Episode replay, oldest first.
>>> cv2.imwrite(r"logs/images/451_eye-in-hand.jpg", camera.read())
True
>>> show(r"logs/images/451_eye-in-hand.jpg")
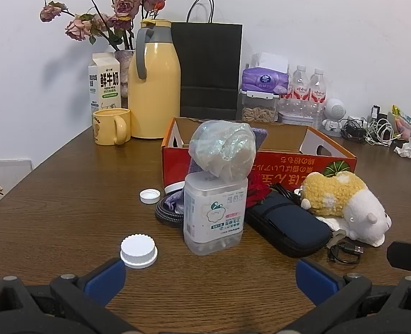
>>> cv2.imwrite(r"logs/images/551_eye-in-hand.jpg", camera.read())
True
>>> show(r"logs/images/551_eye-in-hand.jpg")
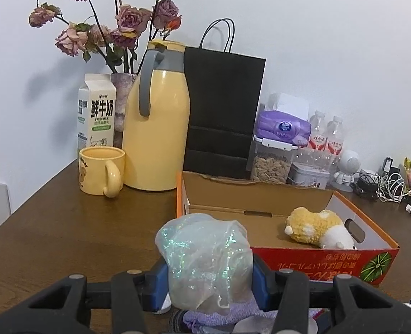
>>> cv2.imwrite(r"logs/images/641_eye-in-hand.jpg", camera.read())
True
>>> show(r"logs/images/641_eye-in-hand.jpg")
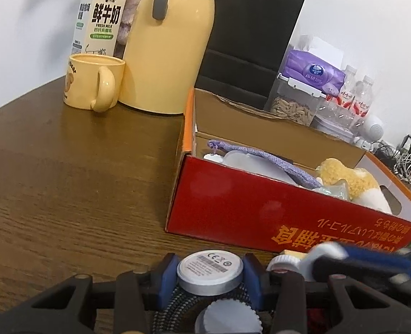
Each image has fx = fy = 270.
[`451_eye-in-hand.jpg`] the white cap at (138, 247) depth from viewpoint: 26.3 cm.
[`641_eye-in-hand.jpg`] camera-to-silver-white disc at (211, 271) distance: 12.2 cm.
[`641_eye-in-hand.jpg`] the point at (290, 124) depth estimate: 40.0 cm.
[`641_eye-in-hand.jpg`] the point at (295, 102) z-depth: 56.5 cm.
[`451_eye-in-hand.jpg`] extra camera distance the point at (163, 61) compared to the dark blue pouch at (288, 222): 31.6 cm.
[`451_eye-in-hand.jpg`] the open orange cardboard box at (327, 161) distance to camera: 40.5 cm.
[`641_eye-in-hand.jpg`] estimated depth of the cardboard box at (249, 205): 19.2 cm.
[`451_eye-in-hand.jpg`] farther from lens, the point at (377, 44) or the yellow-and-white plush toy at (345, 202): The point at (377, 44).
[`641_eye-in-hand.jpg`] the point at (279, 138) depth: 41.0 cm.
